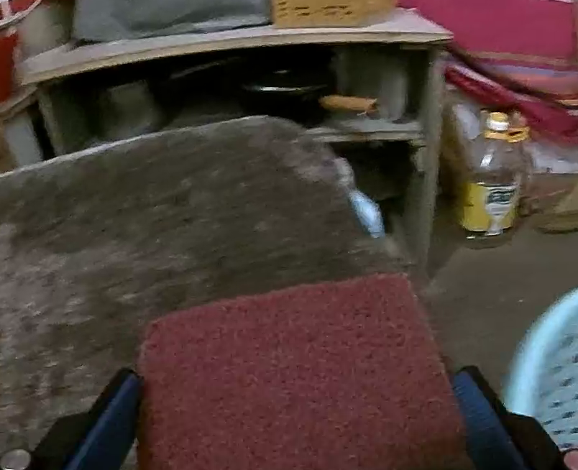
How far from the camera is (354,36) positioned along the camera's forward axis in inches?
25.84

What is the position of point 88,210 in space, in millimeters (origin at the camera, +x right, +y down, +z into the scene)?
(-170, -21, 350)

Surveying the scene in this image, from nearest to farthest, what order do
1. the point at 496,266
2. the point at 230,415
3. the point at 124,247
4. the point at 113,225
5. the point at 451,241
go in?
the point at 230,415, the point at 124,247, the point at 113,225, the point at 496,266, the point at 451,241

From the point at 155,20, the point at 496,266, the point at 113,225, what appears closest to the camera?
the point at 113,225

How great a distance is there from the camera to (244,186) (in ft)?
1.13

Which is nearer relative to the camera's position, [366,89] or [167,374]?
[167,374]

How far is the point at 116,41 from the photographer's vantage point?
83.2cm

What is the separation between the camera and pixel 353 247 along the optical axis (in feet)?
0.91

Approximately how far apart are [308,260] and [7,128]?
2.147 ft

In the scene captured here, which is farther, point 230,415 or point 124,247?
point 124,247

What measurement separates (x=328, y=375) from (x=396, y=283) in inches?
1.48

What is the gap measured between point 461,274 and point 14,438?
3.198 ft

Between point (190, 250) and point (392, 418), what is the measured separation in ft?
0.69

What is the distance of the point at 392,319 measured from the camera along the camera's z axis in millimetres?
122

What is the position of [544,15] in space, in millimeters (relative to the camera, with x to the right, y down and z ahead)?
(691, -606, 951)

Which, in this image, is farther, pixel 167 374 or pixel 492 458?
pixel 167 374

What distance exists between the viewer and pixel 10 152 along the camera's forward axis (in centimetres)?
64.5

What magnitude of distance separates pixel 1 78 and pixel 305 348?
898 mm

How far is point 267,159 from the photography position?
37.8 cm

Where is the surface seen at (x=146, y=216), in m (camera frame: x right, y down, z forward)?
(-0.110, -0.015, 0.329)

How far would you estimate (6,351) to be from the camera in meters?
0.23

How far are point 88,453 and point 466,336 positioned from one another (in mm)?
878

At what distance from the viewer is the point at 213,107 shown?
0.93 meters
